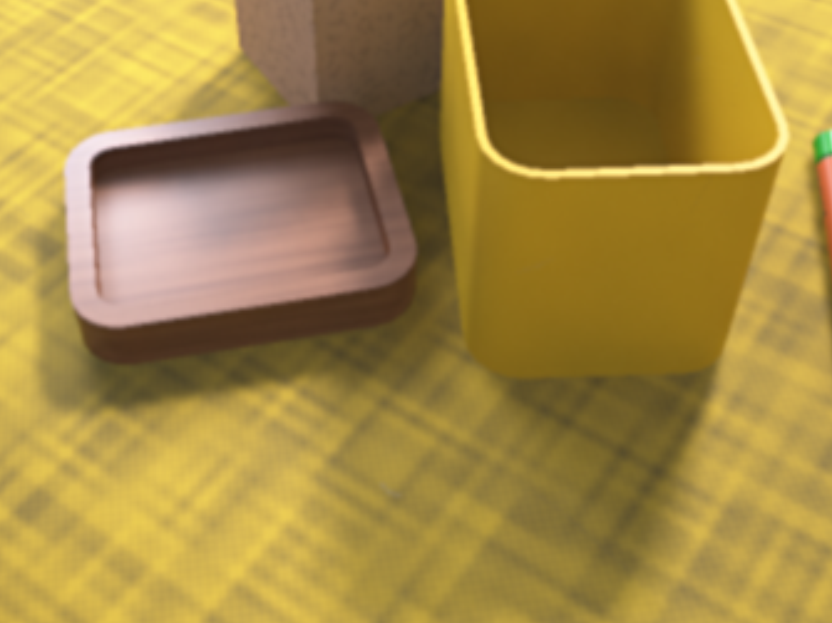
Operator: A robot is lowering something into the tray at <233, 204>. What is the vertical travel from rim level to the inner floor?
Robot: Approximately 0.3 inches.
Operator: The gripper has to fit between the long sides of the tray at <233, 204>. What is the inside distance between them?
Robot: Approximately 2.3 inches.
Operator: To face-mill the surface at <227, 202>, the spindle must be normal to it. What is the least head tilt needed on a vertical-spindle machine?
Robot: Approximately 0 deg.
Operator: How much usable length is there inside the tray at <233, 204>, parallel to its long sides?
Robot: Approximately 2.9 inches.
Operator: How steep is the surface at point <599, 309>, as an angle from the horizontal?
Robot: Approximately 90 deg.
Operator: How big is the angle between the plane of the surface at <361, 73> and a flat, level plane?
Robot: Approximately 90 deg.
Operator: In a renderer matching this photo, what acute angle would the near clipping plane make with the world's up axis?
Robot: Approximately 49 deg.
